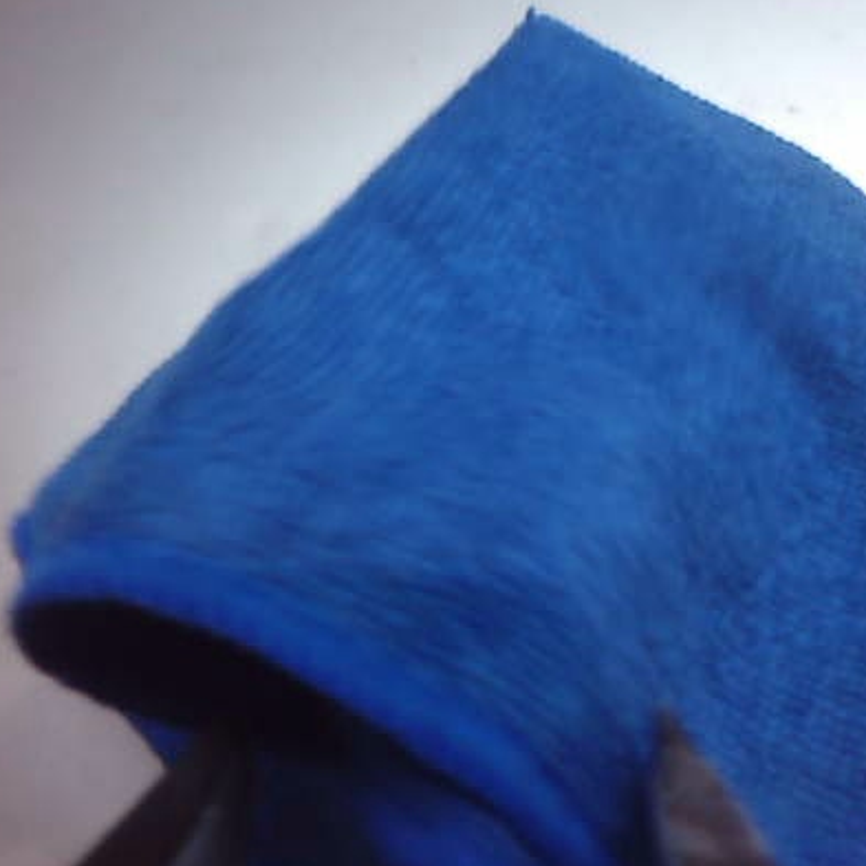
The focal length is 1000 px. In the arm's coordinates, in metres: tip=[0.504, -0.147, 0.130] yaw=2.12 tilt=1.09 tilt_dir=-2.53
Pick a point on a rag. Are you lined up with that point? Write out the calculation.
Rag: at (706, 481)
Going straight down, the gripper lands at: (472, 775)
Gap right in the picture ≈ 0.028 m
Gap up in the picture ≈ 0.047 m
Picture right, in the arm's axes = (cos(yaw), sin(yaw)) = (cos(2.12), sin(2.12)) = (-0.522, 0.853)
Picture up, in the arm's axes = (-sin(yaw), cos(yaw)) = (-0.853, -0.522)
Move = gap right * picture right + gap up * picture up = 0.028 * (-0.522, 0.853) + 0.047 * (-0.853, -0.522) = (-0.055, -0.001) m
Target = tip + move = (0.504, -0.147) + (-0.055, -0.001) = (0.449, -0.148) m
Length of the move = sqrt((-0.055)^2 + (-0.001)^2) = 0.055 m
Lined up (within 0.02 m)? 0.055 >= 0.02, so no
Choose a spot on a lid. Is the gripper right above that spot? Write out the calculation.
Lid: at (157, 148)
Going straight down, the gripper lands at: (472, 775)
Gap right in the picture ≈ -0.086 m
Gap up in the picture ≈ 0.137 m
Picture right, in the arm's axes = (cos(yaw), sin(yaw)) = (cos(2.12), sin(2.12)) = (-0.522, 0.853)
Picture up, in the arm's axes = (-sin(yaw), cos(yaw)) = (-0.853, -0.522)
Move = gap right * picture right + gap up * picture up = -0.086 * (-0.522, 0.853) + 0.137 * (-0.853, -0.522) = (-0.072, -0.145) m
Target = tip + move = (0.504, -0.147) + (-0.072, -0.145) = (0.432, -0.292) m
Length of the move = sqrt((-0.072)^2 + (-0.145)^2) = 0.162 m
Lined up (within 0.02 m)? 0.162 >= 0.02, so no
